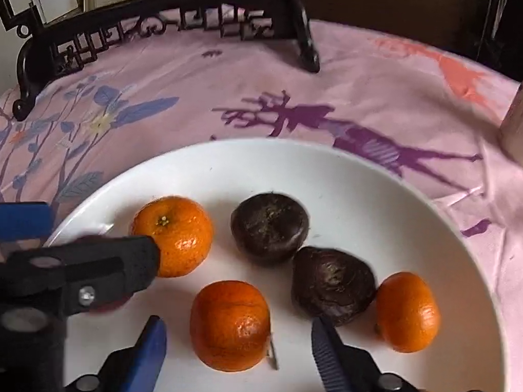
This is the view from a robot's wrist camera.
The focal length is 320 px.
Q: The white plate near 425,225 is the goal; which way does the dark carved stand near 170,2 move relative to the camera: farther or closer?
Options: farther | closer
A: closer
Q: Imagine the robot picked up the dark carved stand near 170,2 and placed it at the mandarin near 230,325. Would it have moved the object closer to the camera or farther from the camera?
Options: closer | farther
A: closer
Q: In the image, is the white plate near 425,225 up or down from the dark carved stand near 170,2?
Options: down | up
A: down
Q: Is the mandarin near 230,325 down or up from the dark carved stand near 170,2, going by the image?
Options: down | up
A: down
Q: Getting the dark carved stand near 170,2 to the white plate near 425,225 means moving it which way on screen, right or left?
Options: left | right
A: right
Q: is the mandarin near 230,325 more than 50 millimeters across
Options: Yes | No
A: No
Q: in this photo, which way does the white plate near 425,225 have to slide to end up at the mandarin near 230,325: right or left?
Options: left | right
A: left
